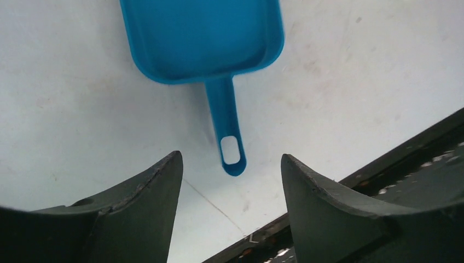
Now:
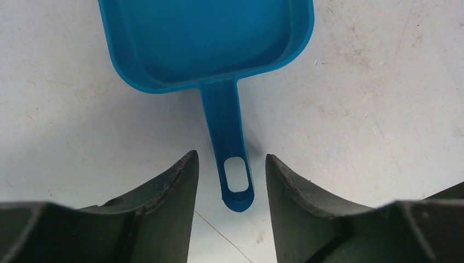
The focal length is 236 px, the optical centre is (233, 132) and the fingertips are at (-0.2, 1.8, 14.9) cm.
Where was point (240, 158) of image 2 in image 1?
[233, 137]
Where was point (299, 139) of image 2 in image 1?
[274, 125]
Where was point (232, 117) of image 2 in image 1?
[228, 104]
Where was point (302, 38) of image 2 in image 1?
[277, 50]
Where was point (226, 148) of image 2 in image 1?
[222, 129]
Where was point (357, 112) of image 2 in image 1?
[313, 106]
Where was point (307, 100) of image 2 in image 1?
[279, 96]
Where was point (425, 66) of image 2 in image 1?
[354, 75]
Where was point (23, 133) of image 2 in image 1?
[31, 122]
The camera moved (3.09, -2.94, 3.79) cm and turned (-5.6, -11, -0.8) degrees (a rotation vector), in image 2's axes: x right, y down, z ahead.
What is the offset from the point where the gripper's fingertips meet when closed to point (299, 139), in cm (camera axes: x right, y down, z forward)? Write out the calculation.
In image 1: (274, 125)
Lens distortion: small
Without the rotation = (274, 125) rotated by (5.6, 11, 0.8) degrees = (324, 102)
Shift in y = 102 - 139 = -37 px
Pixels from centre = 102 - 132 = -30 px
Depth = (focal length * move down - pixels from centre * move ahead) / shift = (236 * (-2.94) - (-30) * 3.79) / (-37) = (-693.84 - (-113.7)) / (-37) = -580.14 / (-37) = 15.7 cm
Right of the camera = (x - centre x) * depth / focal length = (299 - 233) * 15.7 / 236 = 4.4 cm
Down from the camera = (y - centre y) * depth / focal length = (139 - 132) * 15.7 / 236 = 0.5 cm
Offset = (right, down, depth) - fingertips = (4.4, 0.5, 15.7) - (-0.2, 1.8, 14.9) = (4.6, -1.3, 0.8) cm
Would the fingertips close on that exact spot? maybe
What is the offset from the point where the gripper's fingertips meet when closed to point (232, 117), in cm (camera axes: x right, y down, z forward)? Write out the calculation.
In image 1: (228, 104)
Lens distortion: small
Without the rotation = (228, 104) rotated by (5.6, 11, 0.8) degrees = (275, 80)
Shift in x = 275 - 232 = 43 px
Pixels from centre = 275 - 233 = 42 px
Depth = (focal length * move right - pixels from centre * move ahead) / shift = (236 * 3.09 - 42 * 3.79) / 43 = (729.24 - 159.18) / 43 = 570.06 / 43 = 13.3 cm
Right of the camera = (x - centre x) * depth / focal length = (232 - 233) * 13.3 / 236 = -0.1 cm
Down from the camera = (y - centre y) * depth / focal length = (117 - 132) * 13.3 / 236 = -0.8 cm
Offset = (right, down, depth) - fingertips = (-0.1, -0.8, 13.3) - (-0.2, 1.8, 14.9) = (0.1, -2.6, -1.6) cm
Would the fingertips close on that exact spot? no
